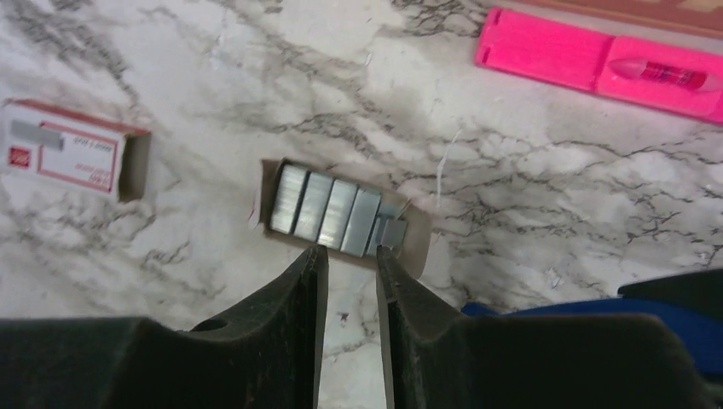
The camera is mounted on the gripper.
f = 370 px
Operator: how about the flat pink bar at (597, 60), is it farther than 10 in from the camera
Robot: No
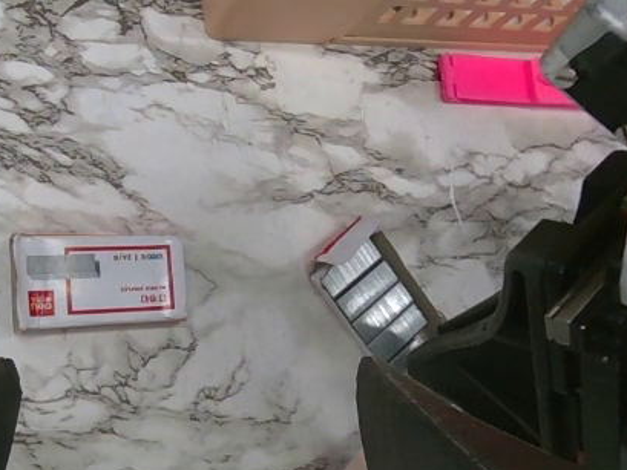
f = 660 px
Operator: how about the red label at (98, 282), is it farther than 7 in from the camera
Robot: Yes
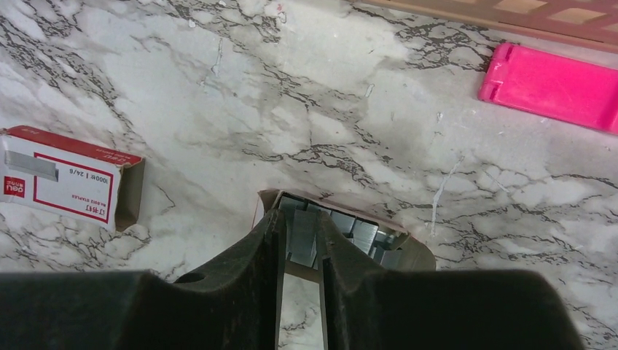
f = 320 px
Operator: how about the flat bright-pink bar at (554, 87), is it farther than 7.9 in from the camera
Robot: No
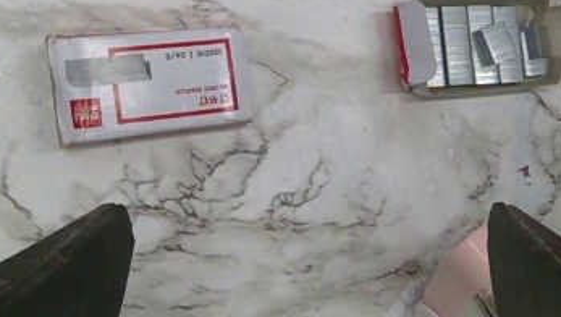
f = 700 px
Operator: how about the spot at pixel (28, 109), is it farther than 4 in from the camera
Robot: Yes
